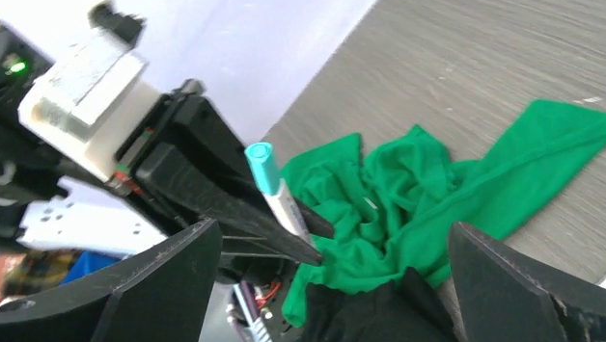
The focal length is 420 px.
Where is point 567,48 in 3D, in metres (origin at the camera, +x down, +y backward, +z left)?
(-0.139, -0.448, -0.300)

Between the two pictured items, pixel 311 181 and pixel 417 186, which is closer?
pixel 417 186

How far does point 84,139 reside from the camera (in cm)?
19.7

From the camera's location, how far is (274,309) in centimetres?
58.4

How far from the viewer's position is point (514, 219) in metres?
0.402

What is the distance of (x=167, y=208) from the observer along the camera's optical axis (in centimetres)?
24.1

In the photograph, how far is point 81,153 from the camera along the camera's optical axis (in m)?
0.209

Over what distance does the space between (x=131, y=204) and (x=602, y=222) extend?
1.278 ft

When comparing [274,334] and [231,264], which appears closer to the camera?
[231,264]

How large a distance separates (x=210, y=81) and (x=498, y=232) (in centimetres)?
54.6

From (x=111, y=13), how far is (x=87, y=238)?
0.376 meters

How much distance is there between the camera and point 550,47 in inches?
18.26

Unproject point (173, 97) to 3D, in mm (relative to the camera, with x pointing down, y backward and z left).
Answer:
(-43, -251, 75)

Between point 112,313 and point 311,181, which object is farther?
point 311,181

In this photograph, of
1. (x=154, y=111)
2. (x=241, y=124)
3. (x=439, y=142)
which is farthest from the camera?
(x=241, y=124)

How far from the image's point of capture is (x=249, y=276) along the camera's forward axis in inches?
22.49

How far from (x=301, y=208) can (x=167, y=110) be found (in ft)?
0.319

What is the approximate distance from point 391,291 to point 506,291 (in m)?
0.319

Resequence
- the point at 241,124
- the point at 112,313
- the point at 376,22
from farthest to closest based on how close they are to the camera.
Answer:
the point at 241,124
the point at 376,22
the point at 112,313

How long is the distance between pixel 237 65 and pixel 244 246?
0.536 metres

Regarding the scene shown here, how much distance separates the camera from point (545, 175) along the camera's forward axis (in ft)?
1.305

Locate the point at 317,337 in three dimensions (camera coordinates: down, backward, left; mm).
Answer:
(175, -433, -16)

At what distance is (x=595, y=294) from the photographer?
76mm
